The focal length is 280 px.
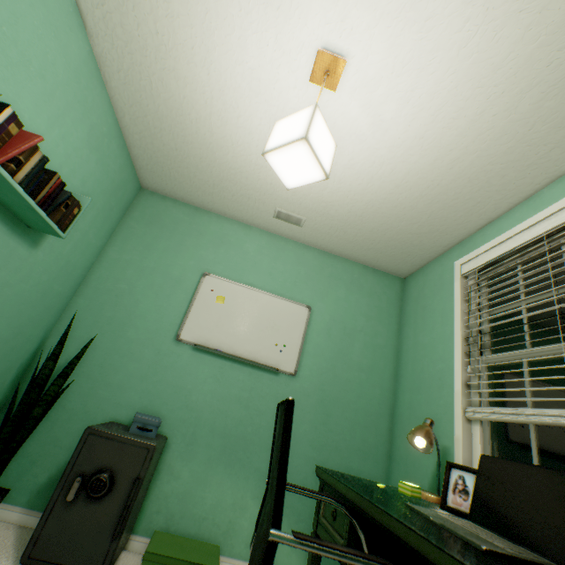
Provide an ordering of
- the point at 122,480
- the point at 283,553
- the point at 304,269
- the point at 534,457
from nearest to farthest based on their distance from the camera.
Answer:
the point at 534,457
the point at 122,480
the point at 283,553
the point at 304,269

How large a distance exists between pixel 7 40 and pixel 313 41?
131cm

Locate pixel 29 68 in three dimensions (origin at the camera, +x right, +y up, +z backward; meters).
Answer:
(-1.17, 0.99, -1.31)

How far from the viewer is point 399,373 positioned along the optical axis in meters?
2.45

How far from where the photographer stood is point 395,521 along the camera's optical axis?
0.88 meters

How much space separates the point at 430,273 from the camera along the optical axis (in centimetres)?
249

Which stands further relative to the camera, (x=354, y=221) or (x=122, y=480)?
(x=354, y=221)

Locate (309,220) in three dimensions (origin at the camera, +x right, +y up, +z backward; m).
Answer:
(0.23, 0.54, -2.46)

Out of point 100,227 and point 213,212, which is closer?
point 100,227

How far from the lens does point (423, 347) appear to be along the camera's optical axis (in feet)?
7.41

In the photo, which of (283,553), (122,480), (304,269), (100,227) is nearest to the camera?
(122,480)

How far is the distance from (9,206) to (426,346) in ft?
9.06

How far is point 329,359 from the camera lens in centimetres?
242

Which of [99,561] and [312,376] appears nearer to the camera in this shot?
[99,561]

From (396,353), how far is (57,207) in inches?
106

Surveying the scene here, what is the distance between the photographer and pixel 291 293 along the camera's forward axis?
258cm

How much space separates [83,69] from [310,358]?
2.43m

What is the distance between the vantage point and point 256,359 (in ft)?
7.48

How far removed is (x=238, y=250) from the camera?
2.64 metres

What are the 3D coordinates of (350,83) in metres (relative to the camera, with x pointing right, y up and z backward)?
(0.34, 1.01, -1.43)

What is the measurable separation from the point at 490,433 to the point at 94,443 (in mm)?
2211

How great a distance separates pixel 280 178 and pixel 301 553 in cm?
236

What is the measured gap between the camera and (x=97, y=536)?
55.4 inches
